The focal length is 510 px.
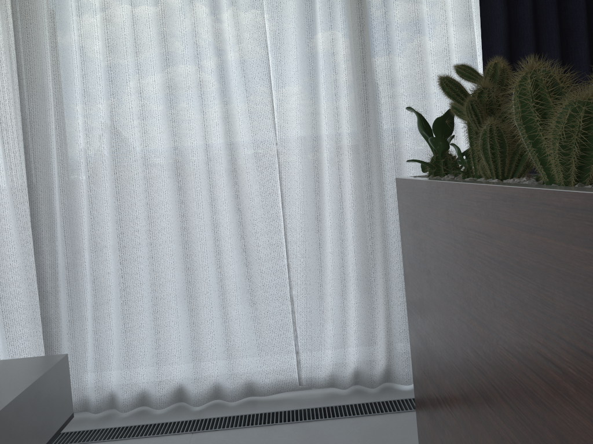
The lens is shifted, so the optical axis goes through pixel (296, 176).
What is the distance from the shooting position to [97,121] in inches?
89.9

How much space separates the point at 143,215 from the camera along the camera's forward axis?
227 cm

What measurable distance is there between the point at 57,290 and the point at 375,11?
6.21 ft

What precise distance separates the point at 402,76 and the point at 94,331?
178 centimetres

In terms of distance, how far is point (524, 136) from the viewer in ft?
2.43

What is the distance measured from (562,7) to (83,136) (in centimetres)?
219

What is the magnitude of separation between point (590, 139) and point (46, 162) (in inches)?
87.1

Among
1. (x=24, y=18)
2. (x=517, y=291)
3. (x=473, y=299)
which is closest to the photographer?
(x=517, y=291)

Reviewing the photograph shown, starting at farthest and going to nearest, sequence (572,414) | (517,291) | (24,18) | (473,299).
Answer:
(24,18), (473,299), (517,291), (572,414)

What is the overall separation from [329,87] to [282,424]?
1.43m

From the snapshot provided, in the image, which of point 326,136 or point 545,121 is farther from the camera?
point 326,136

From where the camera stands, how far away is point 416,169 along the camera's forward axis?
7.53 ft

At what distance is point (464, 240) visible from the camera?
98 centimetres

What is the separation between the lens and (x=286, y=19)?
7.45ft

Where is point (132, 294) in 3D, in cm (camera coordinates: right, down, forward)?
(-73, 52, 226)

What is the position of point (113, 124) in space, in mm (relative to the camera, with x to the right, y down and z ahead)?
(-793, -225, 2213)

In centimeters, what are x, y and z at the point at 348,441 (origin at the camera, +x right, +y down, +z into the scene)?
(19, 98, 188)

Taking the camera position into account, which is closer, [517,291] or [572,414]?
[572,414]

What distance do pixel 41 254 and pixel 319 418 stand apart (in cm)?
139

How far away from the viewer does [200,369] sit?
2.25 metres

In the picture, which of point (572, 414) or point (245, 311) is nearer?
point (572, 414)

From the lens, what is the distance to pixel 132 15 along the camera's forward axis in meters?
2.24

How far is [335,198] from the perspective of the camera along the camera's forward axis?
7.49 feet
